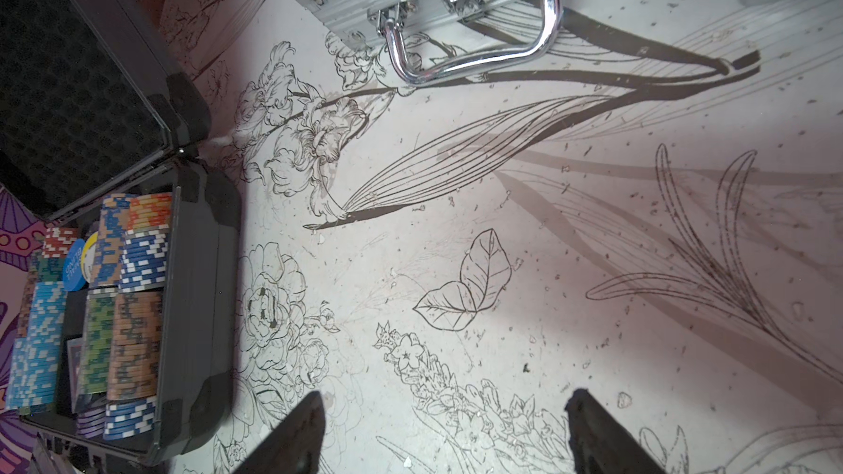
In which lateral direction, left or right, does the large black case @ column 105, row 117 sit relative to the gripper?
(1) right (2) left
(2)

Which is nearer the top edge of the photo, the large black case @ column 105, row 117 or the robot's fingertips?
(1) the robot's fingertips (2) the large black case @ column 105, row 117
(2)

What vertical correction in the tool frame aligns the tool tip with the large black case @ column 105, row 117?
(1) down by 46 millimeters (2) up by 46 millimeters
(2)

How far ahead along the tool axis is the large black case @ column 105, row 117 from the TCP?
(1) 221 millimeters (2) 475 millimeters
(1)

